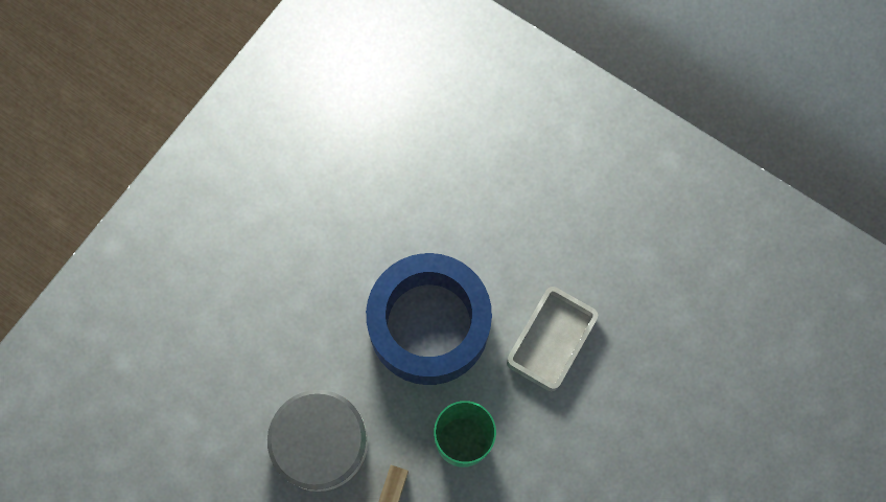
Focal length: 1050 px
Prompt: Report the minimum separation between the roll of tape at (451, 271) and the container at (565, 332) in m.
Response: 0.023 m.

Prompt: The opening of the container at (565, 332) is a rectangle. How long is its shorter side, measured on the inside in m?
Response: 0.044 m.

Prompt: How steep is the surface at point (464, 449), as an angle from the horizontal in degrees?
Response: 0 degrees.

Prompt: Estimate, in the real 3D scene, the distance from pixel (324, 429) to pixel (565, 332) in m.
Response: 0.235 m.

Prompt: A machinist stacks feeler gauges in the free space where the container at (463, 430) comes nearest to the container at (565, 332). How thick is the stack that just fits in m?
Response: 0.056 m.

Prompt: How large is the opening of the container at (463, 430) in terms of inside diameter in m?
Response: 0.048 m.

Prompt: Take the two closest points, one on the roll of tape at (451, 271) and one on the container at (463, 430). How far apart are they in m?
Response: 0.030 m.

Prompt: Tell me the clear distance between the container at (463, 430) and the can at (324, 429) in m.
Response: 0.060 m.

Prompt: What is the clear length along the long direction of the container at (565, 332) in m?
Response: 0.075 m.

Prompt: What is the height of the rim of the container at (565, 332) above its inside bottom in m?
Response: 0.014 m.

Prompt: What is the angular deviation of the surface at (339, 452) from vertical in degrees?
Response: 90 degrees.

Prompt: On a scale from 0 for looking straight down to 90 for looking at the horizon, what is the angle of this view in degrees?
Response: 16 degrees.

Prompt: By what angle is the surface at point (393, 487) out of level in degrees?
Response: 0 degrees.

